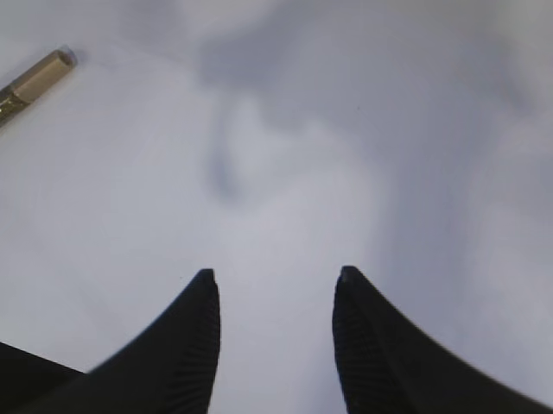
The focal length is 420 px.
**Question:** which of the spot at pixel (x=411, y=205) and the spot at pixel (x=348, y=316) does the camera see from farther away
**Answer:** spot at pixel (x=411, y=205)

**Question:** which of the spot at pixel (x=103, y=368) and the spot at pixel (x=263, y=84) does the camera see from farther away
**Answer:** spot at pixel (x=263, y=84)

**Question:** How far is the spot at pixel (x=314, y=256) from where the picture was taken? In millimeters, please.
**Answer:** 252

**Question:** Along the viewing direction, how far away is the spot at pixel (x=435, y=231)? In millimeters, please.
**Answer:** 244

**Question:** Give me the depth of the spot at pixel (x=143, y=43). In millimeters, please.
**Answer:** 231

**Question:** Find the distance between the spot at pixel (x=411, y=205) and the spot at pixel (x=348, y=316). In millimeters, please.
**Answer:** 155

**Question:** How far are the spot at pixel (x=103, y=368) and the spot at pixel (x=314, y=256) from each other? In millimeters, please.
**Answer:** 187

